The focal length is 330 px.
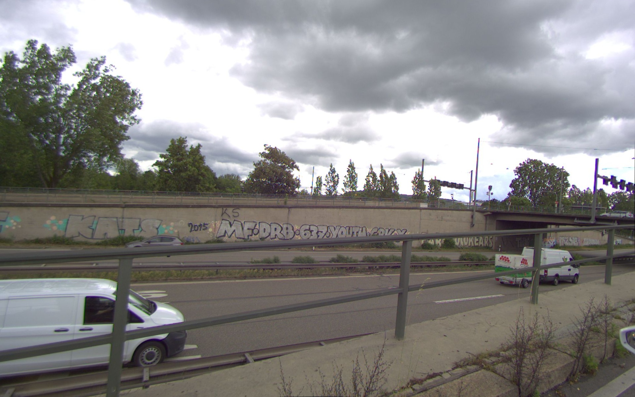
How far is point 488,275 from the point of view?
22496 millimetres

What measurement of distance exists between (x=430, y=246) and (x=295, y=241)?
21.2m

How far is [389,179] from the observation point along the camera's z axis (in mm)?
61732

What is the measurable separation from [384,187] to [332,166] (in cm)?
1235

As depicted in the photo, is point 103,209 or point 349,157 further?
point 349,157

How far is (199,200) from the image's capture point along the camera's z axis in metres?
38.2

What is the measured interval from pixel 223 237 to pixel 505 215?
4879cm

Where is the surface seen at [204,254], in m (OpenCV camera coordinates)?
(-9.11, 4.04, 25.63)

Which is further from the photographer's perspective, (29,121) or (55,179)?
(55,179)

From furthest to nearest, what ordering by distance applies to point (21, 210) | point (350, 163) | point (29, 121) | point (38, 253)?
point (350, 163), point (29, 121), point (21, 210), point (38, 253)

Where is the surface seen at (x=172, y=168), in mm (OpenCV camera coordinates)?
(-18075, -3766, 39830)

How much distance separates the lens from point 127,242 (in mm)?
28647

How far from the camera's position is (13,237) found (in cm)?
2509

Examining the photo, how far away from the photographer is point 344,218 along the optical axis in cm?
4135

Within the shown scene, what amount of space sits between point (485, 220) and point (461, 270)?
3574 centimetres

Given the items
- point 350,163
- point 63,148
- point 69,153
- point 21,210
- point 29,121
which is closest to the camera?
point 21,210

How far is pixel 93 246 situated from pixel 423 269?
26.1 meters

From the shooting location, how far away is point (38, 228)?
25.9m

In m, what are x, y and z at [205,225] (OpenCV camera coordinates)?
(-11.32, 2.33, 32.31)

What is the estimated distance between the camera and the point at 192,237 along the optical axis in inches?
1061

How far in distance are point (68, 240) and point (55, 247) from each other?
2671 millimetres

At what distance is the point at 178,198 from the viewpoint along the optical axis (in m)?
37.0

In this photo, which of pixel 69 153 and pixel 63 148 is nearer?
pixel 69 153
